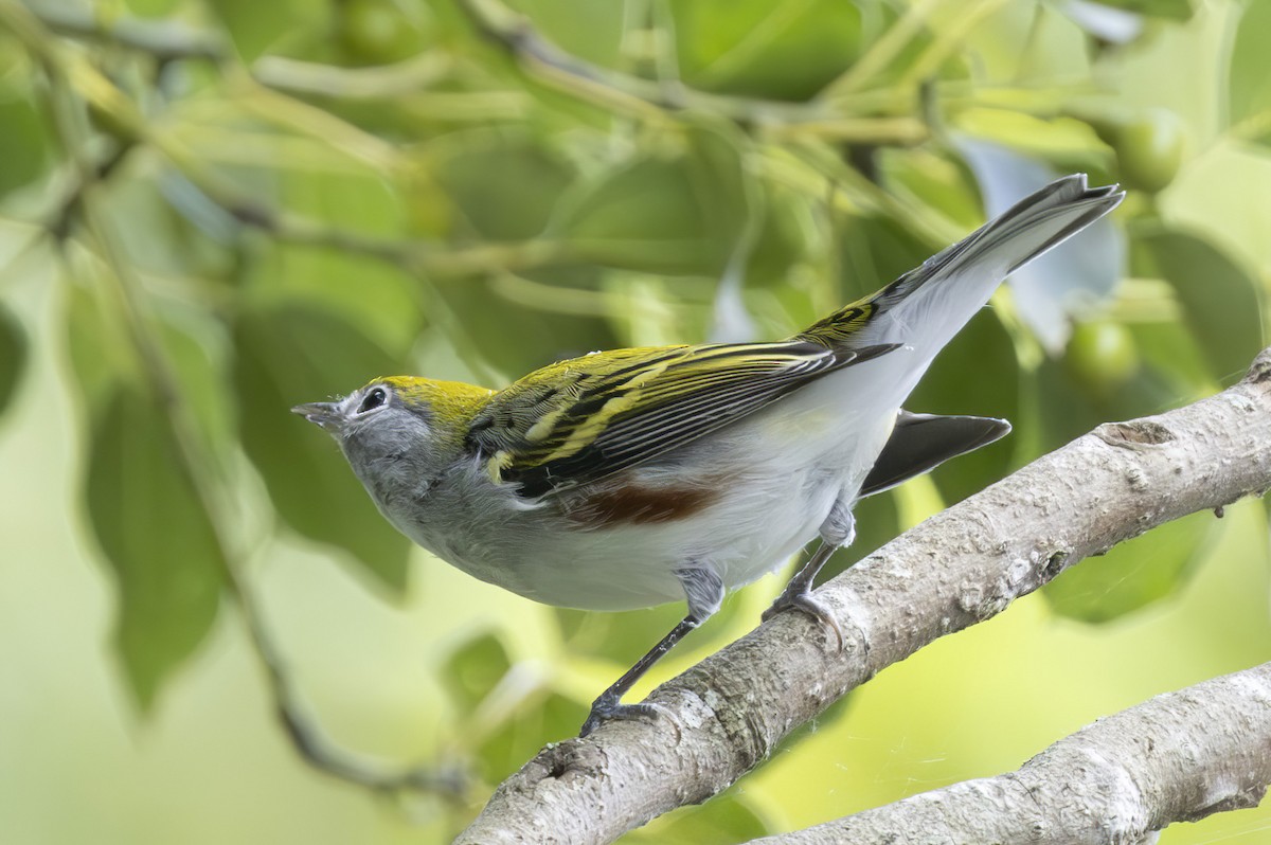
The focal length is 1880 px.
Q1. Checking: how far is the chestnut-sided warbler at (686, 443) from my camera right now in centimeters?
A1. About 23.5 cm

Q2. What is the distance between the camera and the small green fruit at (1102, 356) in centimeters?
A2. About 27.2 cm

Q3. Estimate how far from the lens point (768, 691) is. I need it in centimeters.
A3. About 21.6 cm

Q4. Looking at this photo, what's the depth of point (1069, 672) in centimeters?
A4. About 28.0 cm

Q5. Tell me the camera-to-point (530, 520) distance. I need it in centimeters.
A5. About 23.7 cm

